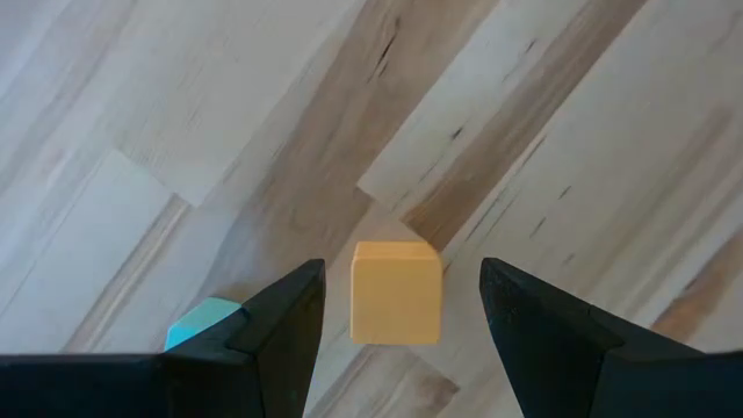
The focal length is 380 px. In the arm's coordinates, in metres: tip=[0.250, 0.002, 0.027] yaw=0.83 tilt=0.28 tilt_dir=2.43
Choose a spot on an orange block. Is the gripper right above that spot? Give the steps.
Orange block: at (396, 268)
Spot straight below the gripper: (405, 268)
Error right in the image ~ -0.003 m
Error up in the image ~ 0.000 m
Image right, in the arm's axes = (cos(yaw), sin(yaw)) = (cos(0.83), sin(0.83)) = (0.675, 0.738)
Image up, in the arm's axes = (-sin(yaw), cos(yaw)) = (-0.738, 0.675)
Move = error right * image right + error up * image up = -0.003 * (0.675, 0.738) + 0.000 * (-0.738, 0.675) = (-0.002, -0.002) m
Goal = tip + move = (0.250, 0.002) + (-0.002, -0.002) = (0.248, 0.000) m
Distance to move = sqrt((-0.002)**2 + (-0.002)**2) = 0.003 m
Lined up (within 0.02 m)? 0.003 < 0.02, so yes
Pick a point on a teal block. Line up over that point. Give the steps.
Teal block: at (215, 308)
Spot straight below the gripper: (405, 268)
Error right in the image ~ -0.072 m
Error up in the image ~ -0.020 m
Image right, in the arm's axes = (cos(yaw), sin(yaw)) = (cos(0.83), sin(0.83)) = (0.675, 0.738)
Image up, in the arm's axes = (-sin(yaw), cos(yaw)) = (-0.738, 0.675)
Move = error right * image right + error up * image up = -0.072 * (0.675, 0.738) + (-0.020) * (-0.738, 0.675) = (-0.034, -0.067) m
Goal = tip + move = (0.250, 0.002) + (-0.034, -0.067) = (0.216, -0.065) m
Distance to move = sqrt((-0.034)**2 + (-0.067)**2) = 0.075 m
Lined up before moving (within 0.02 m)? 0.075 >= 0.02, so no
